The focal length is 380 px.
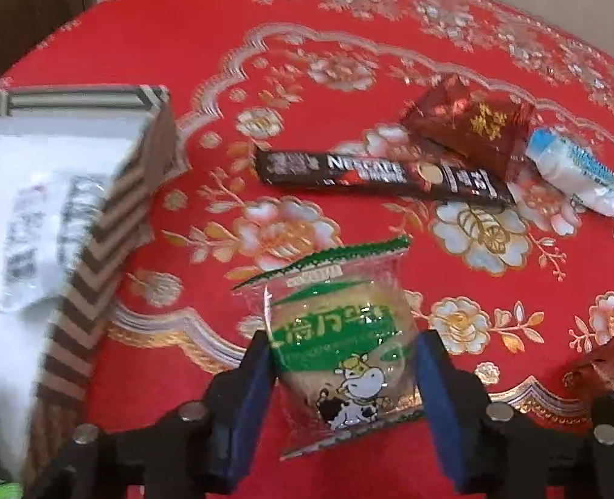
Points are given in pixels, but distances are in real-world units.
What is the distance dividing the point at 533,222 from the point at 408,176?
0.085 meters

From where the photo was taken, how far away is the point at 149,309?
14.5 centimetres

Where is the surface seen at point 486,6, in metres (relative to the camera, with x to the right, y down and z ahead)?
(0.243, -0.343, 0.397)

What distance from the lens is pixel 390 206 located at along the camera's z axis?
18.4cm

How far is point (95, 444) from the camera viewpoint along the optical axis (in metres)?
0.065

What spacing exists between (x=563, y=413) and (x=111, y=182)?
220 millimetres

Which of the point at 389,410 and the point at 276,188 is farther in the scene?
the point at 276,188

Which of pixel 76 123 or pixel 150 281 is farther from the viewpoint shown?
pixel 76 123

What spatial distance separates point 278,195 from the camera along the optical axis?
0.181 m

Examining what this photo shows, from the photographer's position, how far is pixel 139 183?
0.151 metres

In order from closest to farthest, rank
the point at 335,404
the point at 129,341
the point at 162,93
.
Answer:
the point at 335,404 < the point at 129,341 < the point at 162,93

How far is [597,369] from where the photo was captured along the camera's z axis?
0.115m

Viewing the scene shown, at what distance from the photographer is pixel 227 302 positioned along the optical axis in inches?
5.91

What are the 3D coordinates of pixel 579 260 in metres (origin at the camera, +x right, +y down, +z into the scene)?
(0.162, 0.007, 0.179)

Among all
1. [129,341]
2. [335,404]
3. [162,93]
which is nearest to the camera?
[335,404]

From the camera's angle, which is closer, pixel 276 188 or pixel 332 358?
pixel 332 358

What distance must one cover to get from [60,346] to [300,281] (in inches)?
3.37

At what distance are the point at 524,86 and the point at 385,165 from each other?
0.704ft

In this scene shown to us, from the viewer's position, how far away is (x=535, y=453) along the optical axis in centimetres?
5.6

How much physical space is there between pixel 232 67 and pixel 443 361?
0.234 metres

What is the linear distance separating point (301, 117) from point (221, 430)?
184 mm

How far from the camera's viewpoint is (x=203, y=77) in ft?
0.757

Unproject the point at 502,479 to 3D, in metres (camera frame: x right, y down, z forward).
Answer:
(0.035, 0.044, 0.053)
